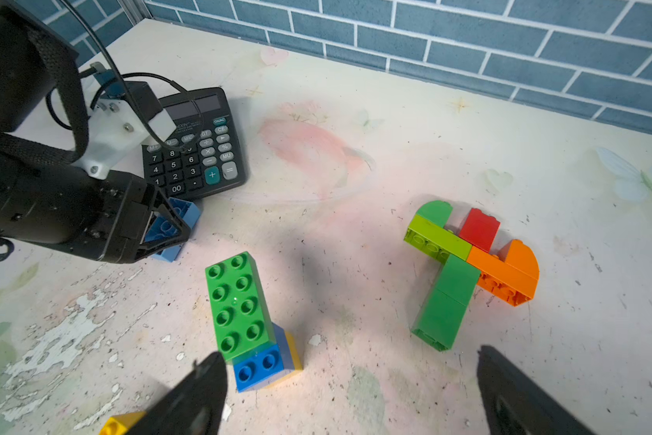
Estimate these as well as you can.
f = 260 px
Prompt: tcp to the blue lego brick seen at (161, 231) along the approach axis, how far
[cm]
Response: 17.5 cm

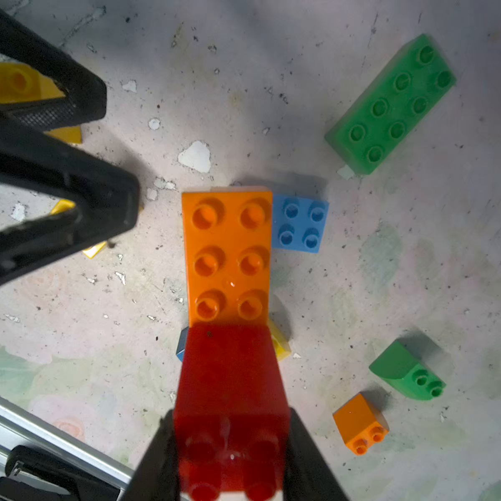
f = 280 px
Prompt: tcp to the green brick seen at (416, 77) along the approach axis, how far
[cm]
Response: 11.5 cm

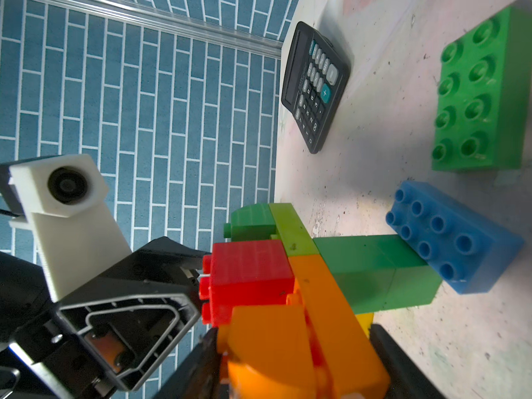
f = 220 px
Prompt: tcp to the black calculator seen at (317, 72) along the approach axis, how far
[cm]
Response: 28.7 cm

